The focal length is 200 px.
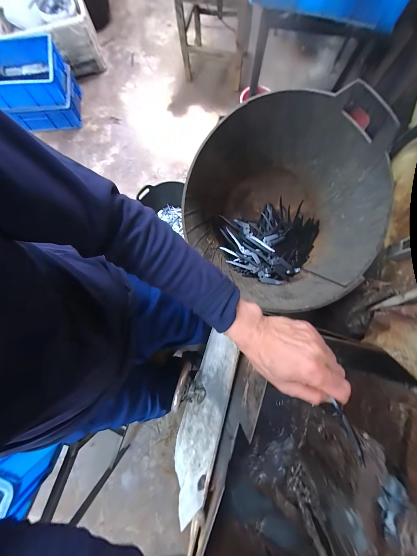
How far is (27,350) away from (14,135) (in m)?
0.21

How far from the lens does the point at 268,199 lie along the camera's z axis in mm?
586

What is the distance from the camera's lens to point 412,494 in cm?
26.8

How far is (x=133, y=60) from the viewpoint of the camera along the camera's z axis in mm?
1661

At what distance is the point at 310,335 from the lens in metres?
0.25

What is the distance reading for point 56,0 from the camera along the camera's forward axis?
130.2 cm

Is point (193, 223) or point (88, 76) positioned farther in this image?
point (88, 76)

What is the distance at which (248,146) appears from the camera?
481mm

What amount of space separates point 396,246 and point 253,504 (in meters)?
0.59

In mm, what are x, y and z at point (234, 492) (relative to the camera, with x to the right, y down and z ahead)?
(53, 429, 404)

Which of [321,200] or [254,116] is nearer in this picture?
[254,116]

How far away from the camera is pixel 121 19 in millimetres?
1561

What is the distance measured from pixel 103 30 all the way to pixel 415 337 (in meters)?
2.83

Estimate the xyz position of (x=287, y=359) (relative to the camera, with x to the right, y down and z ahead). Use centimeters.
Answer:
(9.2, 9.5, 23.7)

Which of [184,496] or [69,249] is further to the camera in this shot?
[184,496]

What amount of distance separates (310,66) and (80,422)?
264.3 cm

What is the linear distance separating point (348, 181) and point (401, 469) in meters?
0.53

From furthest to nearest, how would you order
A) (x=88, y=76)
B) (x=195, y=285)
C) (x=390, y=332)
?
(x=88, y=76)
(x=390, y=332)
(x=195, y=285)

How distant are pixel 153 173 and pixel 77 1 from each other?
1289mm

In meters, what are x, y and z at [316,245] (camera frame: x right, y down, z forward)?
(0.296, -0.089, 0.553)

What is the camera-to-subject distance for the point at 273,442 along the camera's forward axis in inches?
16.58

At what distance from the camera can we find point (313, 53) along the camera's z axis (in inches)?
62.51

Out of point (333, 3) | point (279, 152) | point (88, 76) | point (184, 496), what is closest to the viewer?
point (184, 496)
